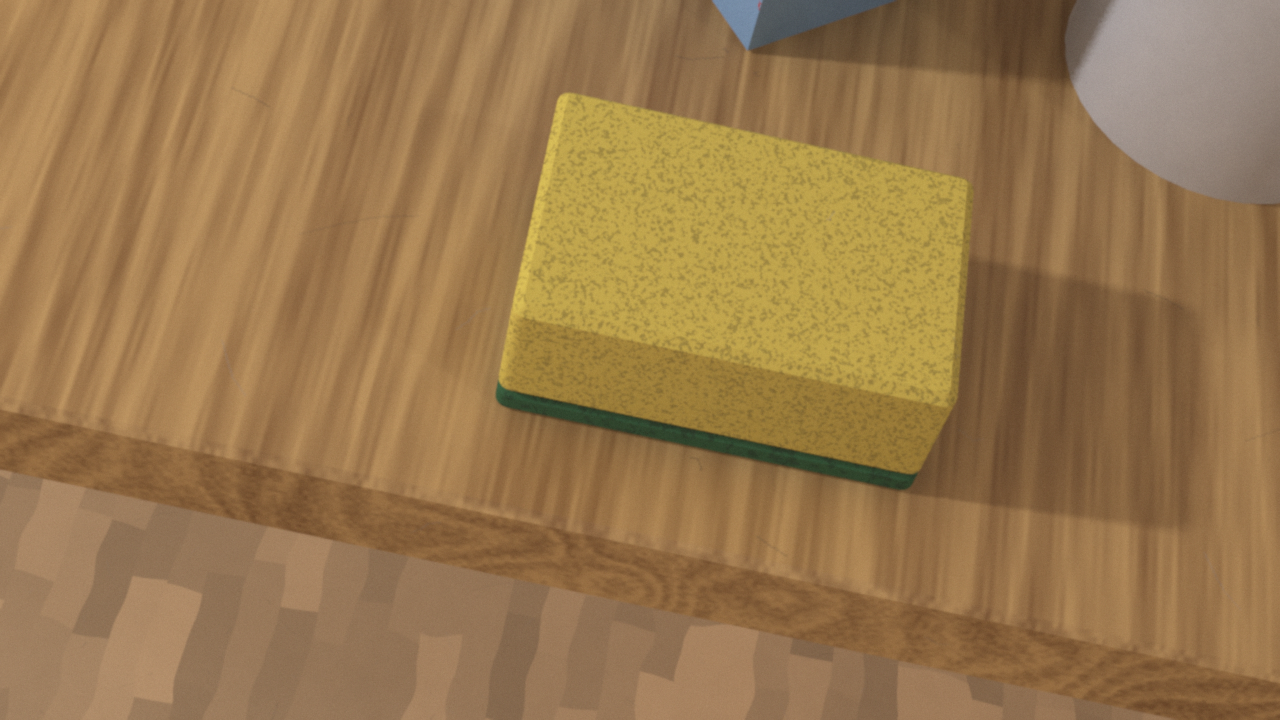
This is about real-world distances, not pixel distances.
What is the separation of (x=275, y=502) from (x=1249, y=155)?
23.9 centimetres

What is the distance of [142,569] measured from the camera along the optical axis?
3.579 feet

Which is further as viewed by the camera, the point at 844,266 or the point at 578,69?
the point at 578,69

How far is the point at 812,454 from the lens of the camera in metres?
0.465

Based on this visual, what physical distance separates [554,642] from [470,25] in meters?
0.623

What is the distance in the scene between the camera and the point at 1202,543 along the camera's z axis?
476 millimetres

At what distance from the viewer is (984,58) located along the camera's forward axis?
54.2cm

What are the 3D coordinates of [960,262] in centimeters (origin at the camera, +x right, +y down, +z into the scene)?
(6.7, -2.0, 45.9)

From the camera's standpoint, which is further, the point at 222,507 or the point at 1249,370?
the point at 1249,370

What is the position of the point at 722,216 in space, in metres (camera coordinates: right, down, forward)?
(0.017, -0.030, 0.456)

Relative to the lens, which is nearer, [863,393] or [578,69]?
[863,393]

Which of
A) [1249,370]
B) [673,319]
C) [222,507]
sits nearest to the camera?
[673,319]

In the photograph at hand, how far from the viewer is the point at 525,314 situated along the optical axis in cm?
43.7

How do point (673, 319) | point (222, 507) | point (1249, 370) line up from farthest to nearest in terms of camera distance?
point (1249, 370), point (222, 507), point (673, 319)

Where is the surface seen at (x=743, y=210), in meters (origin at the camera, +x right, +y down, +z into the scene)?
(0.022, -0.031, 0.457)

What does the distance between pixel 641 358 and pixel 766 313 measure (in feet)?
0.088

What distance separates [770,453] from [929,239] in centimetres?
5.6

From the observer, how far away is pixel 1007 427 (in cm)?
48.4

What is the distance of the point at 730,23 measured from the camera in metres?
0.533

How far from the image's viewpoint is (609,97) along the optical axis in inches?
20.36

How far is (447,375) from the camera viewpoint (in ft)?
1.538

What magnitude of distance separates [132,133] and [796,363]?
0.162 meters

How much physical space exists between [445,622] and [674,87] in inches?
24.44
